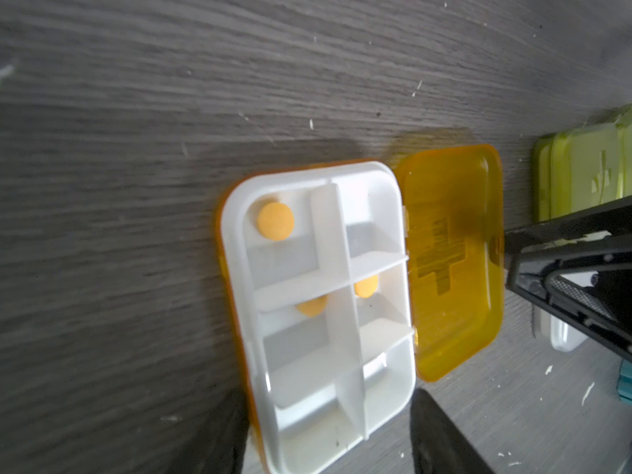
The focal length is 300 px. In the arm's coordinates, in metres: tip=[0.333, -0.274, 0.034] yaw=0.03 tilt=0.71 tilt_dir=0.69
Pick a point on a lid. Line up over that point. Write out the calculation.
Lid: pixel (444, 239)
Going straight down, the gripper lands at: (312, 400)
Offset right in the picture: about 0.075 m
Offset up in the picture: about 0.049 m
Picture right, in the arm's axes = (cos(yaw), sin(yaw)) = (cos(0.03), sin(0.03)) = (1.000, 0.030)
Picture up, in the arm's axes = (-sin(yaw), cos(yaw)) = (-0.030, 1.000)
Move = offset right * picture right + offset up * picture up = 0.075 * (1.000, 0.030) + 0.049 * (-0.030, 1.000) = (0.074, 0.051) m
New position = tip + move = (0.333, -0.274) + (0.074, 0.051) = (0.407, -0.223) m
Distance to move = sqrt(0.074^2 + 0.051^2) = 0.090 m
Already lined up (within 0.02 m)? 0.090 >= 0.02, so no
